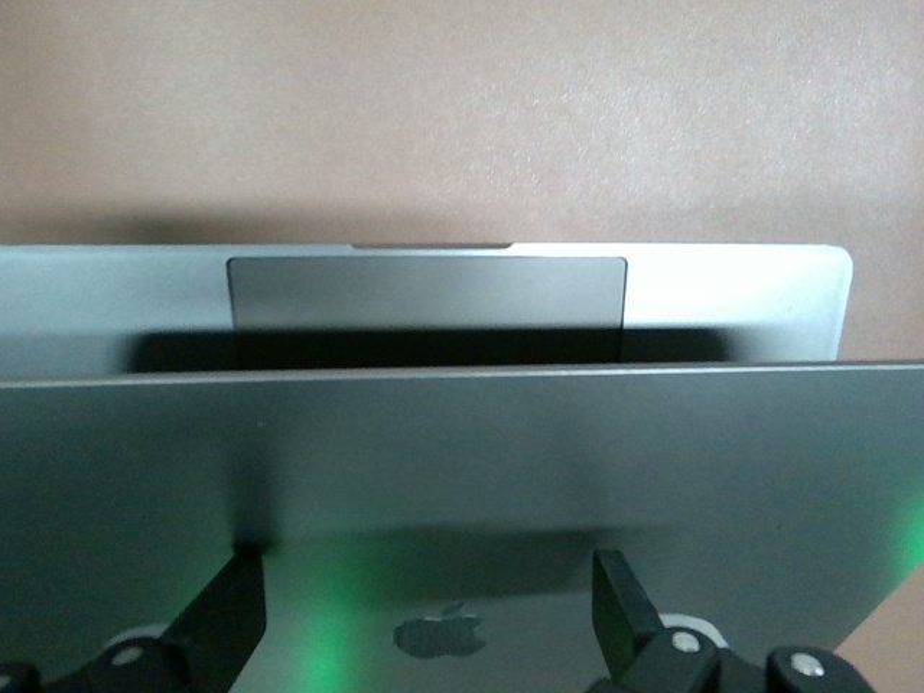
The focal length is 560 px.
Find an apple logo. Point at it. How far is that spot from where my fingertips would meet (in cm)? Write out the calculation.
Where the fingertips would meet: at (431, 564), depth: about 16.4 cm
Apple logo: at (442, 634), depth: about 16.9 cm
Ahead = object depth - fingertip depth = 16.9 - 16.4 = 0.5 cm
Right of the fingertips: about 0.3 cm
Down from the fingertips: about 2.4 cm
Straight-line distance = sqrt(ahead^2 + right^2 + down^2) = sqrt(0.5^2 + 0.3^2 + 2.4^2) = 2.5 cm
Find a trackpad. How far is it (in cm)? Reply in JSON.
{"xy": [428, 289], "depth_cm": 19.4}
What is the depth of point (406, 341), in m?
0.197
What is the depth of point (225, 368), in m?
0.194
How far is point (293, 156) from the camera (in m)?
0.186
